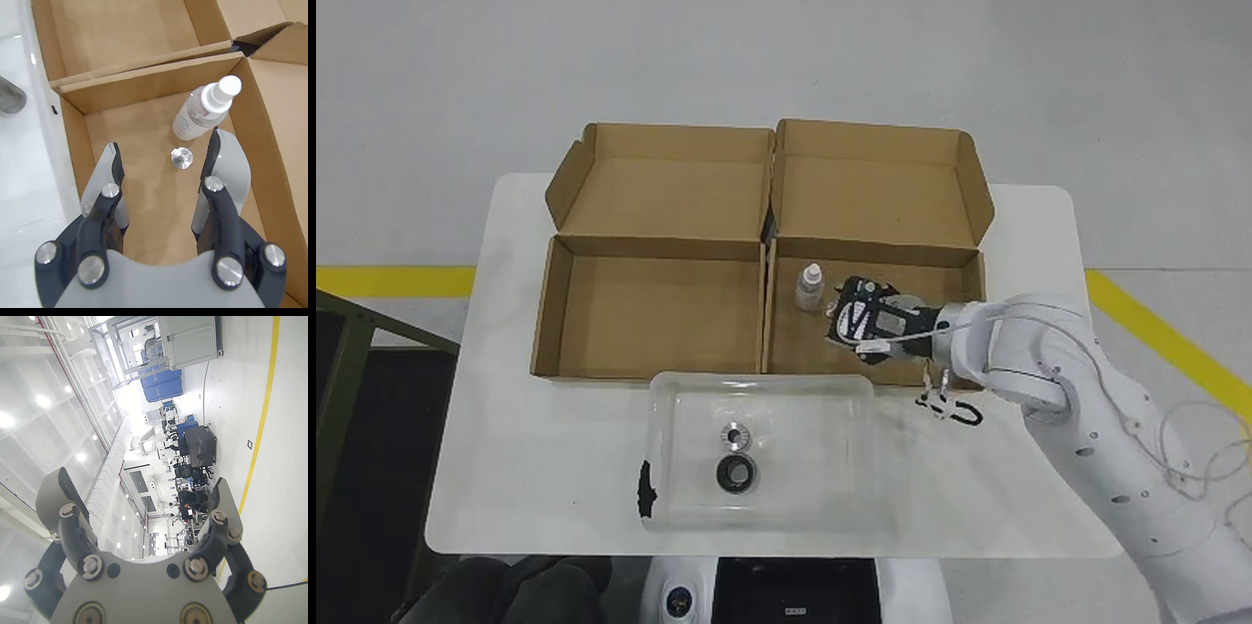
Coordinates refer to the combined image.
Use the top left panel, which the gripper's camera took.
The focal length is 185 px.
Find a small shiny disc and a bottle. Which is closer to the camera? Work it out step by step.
Small shiny disc: at (181, 159), depth ≈ 24.4 cm
Bottle: at (203, 110), depth ≈ 15.5 cm
Comparison: 15.5 < 24.4
Closer: bottle
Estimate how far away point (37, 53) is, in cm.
17.2
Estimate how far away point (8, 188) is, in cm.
23.2
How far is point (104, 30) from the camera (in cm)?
26.8
